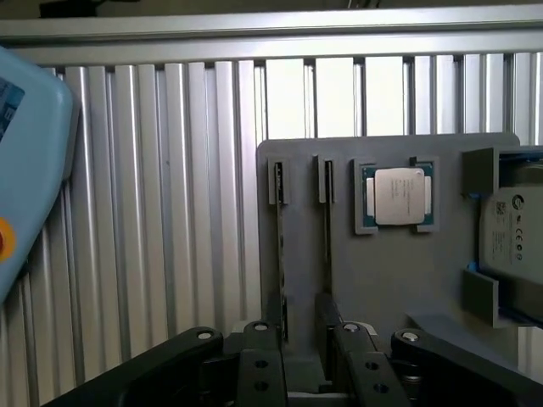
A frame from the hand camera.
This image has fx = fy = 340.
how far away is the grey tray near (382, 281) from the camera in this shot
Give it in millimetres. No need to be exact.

266 millimetres

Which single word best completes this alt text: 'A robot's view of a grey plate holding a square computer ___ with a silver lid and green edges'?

Processor

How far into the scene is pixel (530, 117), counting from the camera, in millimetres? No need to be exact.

267 millimetres

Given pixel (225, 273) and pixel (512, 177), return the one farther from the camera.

Pixel (225, 273)

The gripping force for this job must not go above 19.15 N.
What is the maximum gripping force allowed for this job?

The maximum gripping force allowed is 19.15 N.

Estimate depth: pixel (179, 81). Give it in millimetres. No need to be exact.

266 millimetres

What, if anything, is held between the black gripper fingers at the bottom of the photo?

Nothing is visibly held between the gripper fingers.

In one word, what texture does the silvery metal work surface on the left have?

Ridged

